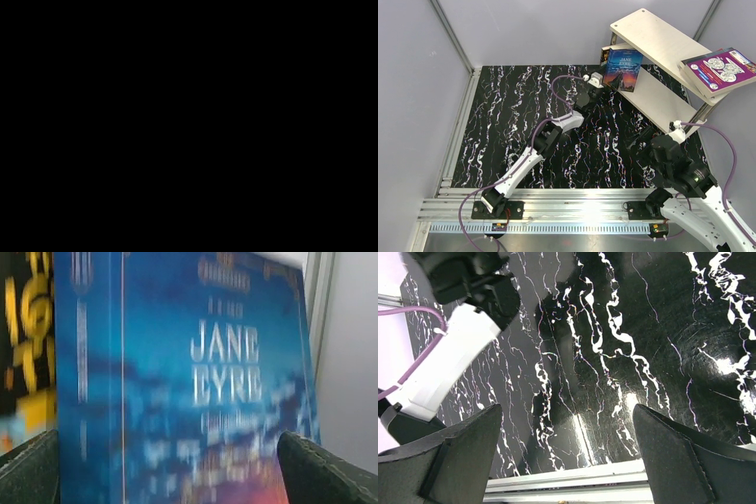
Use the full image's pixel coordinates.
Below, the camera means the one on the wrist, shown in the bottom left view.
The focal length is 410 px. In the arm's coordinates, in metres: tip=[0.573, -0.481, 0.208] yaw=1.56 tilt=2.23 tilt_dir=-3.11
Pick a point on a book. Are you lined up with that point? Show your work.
Book: at (189, 453)
Spot straight below the gripper: (171, 502)
Error right in the picture ≈ 0.007 m
Error up in the picture ≈ 0.014 m
Picture right, in the arm's axes = (cos(yaw), sin(yaw)) = (cos(1.56), sin(1.56)) = (0.011, 1.000)
Picture up, in the arm's axes = (-sin(yaw), cos(yaw)) = (-1.000, 0.011)
Move = error right × picture right + error up × picture up = 0.007 × (0.011, 1.000) + 0.014 × (-1.000, 0.011) = (-0.014, 0.007) m
Target = tip + move = (0.573, -0.481) + (-0.014, 0.007) = (0.559, -0.474) m
Distance to move = √((-0.014)² + 0.007²) = 0.016 m
Lined up (within 0.02 m)? 0.016 < 0.02, so yes
